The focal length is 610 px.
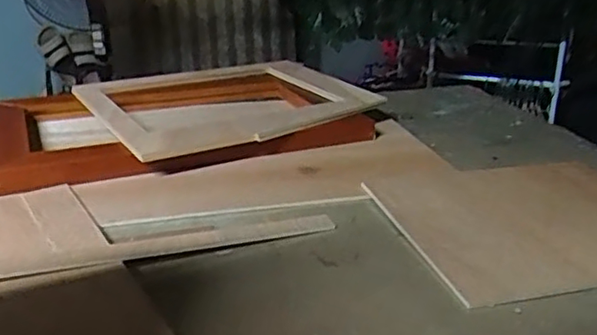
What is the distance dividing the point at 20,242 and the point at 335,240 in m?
0.309

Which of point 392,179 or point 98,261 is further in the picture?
point 392,179

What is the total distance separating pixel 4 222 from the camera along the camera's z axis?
0.627 m

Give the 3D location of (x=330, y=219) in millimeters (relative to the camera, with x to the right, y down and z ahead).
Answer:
(35, 56, 656)

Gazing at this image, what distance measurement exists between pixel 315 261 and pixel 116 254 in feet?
0.611

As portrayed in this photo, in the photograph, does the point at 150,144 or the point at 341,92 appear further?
the point at 341,92

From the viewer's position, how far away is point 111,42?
89.69 inches

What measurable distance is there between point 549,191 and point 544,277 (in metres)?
0.183

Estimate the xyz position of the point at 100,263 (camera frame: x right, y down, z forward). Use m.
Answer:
(-0.179, 0.087, 0.548)

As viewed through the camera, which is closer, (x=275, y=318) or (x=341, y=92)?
(x=275, y=318)

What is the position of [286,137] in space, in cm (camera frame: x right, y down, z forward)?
(-1.6, -4.1, 82.5)

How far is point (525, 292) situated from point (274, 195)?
29.4cm

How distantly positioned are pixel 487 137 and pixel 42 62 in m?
1.986

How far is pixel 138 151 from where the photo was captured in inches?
28.66

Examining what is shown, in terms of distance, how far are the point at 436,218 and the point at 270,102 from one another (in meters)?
0.453

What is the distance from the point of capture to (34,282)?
1.711 feet

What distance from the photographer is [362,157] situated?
2.733ft

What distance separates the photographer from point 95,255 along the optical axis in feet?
1.833

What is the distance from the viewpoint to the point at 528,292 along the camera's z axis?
54.7cm

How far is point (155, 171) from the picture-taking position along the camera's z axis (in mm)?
752

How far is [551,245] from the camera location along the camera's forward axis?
0.605 metres

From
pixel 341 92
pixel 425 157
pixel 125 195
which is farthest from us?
pixel 341 92

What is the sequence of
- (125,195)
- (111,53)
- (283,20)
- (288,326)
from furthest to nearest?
1. (283,20)
2. (111,53)
3. (125,195)
4. (288,326)
